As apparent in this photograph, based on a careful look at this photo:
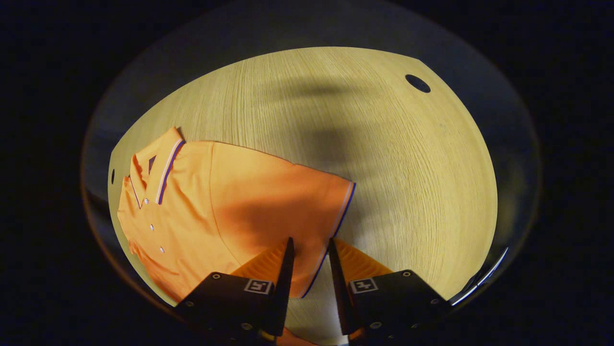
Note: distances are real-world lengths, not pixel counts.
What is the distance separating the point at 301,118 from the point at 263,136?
1.80 inches

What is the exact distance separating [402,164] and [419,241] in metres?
0.101

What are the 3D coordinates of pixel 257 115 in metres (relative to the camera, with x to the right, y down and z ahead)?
(-0.059, -0.080, 0.159)

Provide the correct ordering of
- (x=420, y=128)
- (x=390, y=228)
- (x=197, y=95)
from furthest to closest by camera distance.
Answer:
(x=197, y=95) → (x=420, y=128) → (x=390, y=228)

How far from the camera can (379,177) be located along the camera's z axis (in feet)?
0.460

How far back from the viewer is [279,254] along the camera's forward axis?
0.345ft

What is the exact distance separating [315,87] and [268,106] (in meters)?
0.068

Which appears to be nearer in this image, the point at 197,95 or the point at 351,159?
the point at 351,159

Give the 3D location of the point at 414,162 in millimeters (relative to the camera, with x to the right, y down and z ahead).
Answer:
(119, -19, 143)

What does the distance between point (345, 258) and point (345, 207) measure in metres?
0.055

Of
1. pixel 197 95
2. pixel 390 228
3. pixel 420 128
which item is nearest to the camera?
pixel 390 228

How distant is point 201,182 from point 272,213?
0.300 ft

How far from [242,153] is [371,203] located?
0.458 ft

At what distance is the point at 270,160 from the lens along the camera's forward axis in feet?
0.480

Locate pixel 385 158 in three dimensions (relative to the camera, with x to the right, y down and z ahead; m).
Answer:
(0.080, -0.021, 0.144)

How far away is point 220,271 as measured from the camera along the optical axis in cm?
11.9

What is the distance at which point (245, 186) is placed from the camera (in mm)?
142

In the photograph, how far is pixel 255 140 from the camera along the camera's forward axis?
0.151 meters

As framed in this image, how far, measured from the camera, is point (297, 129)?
15.3 centimetres

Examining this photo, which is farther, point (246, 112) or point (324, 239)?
point (246, 112)

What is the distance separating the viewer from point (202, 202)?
13.8 centimetres

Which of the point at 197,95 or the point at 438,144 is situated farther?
the point at 197,95

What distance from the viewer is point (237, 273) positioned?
0.074 metres
